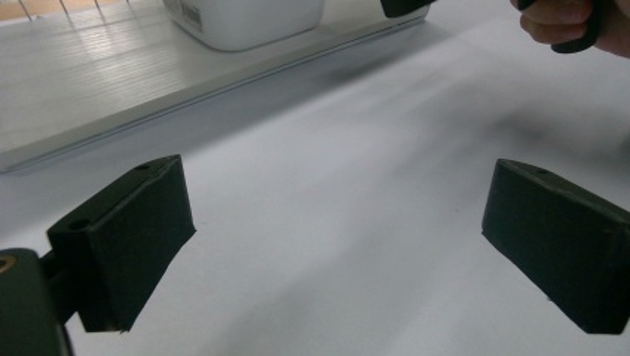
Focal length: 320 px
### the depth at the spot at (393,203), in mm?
The depth is 187 millimeters.

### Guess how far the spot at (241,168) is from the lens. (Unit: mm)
The depth is 194 millimeters.

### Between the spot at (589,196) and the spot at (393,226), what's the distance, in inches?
It's about 4.3 inches.

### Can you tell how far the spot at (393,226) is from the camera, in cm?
Estimated at 17.6 centimeters.

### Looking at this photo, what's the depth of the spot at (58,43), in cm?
It's 23.9 centimeters away.

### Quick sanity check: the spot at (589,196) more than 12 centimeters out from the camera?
no

